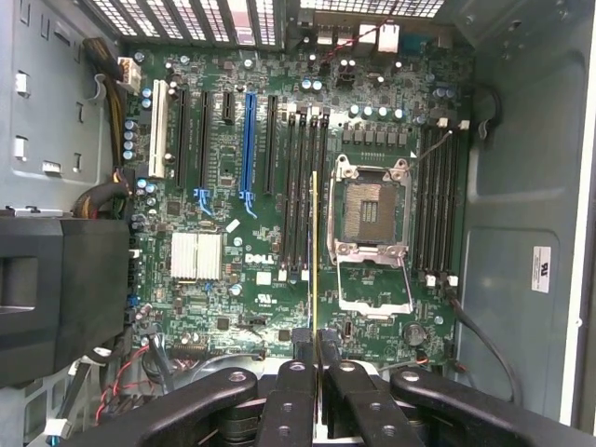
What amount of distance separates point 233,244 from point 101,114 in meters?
0.16

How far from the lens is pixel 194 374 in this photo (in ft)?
1.13

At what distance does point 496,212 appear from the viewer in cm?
30.0

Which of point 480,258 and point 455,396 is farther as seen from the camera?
point 480,258

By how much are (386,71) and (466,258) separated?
0.19m

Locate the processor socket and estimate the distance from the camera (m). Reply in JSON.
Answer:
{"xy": [372, 209], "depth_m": 0.345}

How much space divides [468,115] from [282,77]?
17.9 cm

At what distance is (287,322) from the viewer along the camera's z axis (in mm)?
348

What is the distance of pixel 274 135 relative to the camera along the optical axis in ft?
1.11

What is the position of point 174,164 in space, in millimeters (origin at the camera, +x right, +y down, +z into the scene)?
(-113, -59, 337)

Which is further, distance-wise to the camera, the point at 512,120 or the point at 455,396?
the point at 512,120

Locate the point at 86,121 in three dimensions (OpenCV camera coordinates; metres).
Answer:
(-0.167, -0.085, 0.288)

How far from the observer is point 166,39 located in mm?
327

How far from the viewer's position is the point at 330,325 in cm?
34.7

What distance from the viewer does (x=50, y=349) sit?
226 mm

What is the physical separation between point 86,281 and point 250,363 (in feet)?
0.55

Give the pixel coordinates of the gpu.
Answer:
(315, 243)

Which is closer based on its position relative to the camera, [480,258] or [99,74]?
[99,74]

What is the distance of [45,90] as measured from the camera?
23.8 centimetres
